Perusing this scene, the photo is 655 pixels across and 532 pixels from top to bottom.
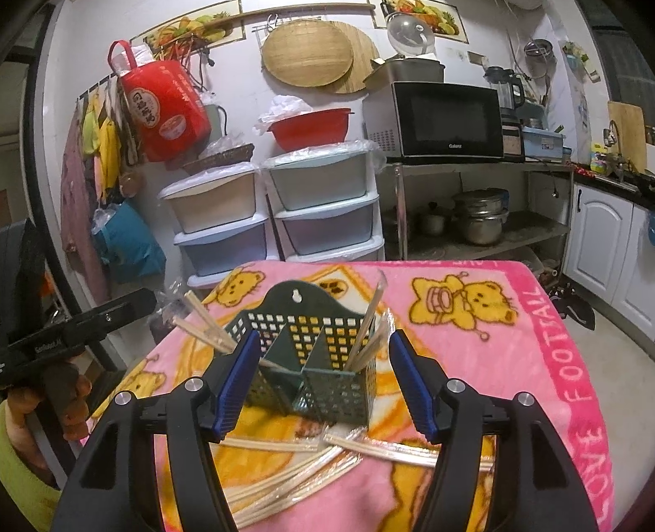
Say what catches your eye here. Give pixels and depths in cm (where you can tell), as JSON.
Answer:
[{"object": "dark green perforated utensil holder", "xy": [314, 364]}, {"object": "pink bear-print blanket", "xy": [515, 351], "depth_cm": 29.7}, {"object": "microwave", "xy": [448, 120], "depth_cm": 66.7}]

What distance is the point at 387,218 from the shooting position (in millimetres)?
1087

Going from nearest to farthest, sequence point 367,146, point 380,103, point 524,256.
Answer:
point 367,146
point 380,103
point 524,256

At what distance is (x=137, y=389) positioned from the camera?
13.29 inches

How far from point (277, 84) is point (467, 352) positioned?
1.121 m

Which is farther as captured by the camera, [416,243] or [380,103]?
[416,243]

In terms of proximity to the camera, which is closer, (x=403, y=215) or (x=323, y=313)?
(x=323, y=313)

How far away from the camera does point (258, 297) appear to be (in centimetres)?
58.5

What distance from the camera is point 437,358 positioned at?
1.087ft

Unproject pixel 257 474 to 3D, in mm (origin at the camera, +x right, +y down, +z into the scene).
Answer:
(-78, 236, 212)

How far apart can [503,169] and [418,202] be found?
0.468 meters

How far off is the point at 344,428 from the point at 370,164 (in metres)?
0.735

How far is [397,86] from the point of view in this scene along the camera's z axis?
63.7cm

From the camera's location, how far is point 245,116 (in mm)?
907

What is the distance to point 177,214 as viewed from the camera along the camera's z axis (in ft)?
2.465

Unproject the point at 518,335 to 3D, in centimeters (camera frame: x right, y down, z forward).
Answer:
(31.0, 11.0, 32.1)

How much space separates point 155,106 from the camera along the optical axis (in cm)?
60.2

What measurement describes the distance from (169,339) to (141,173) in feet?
2.749
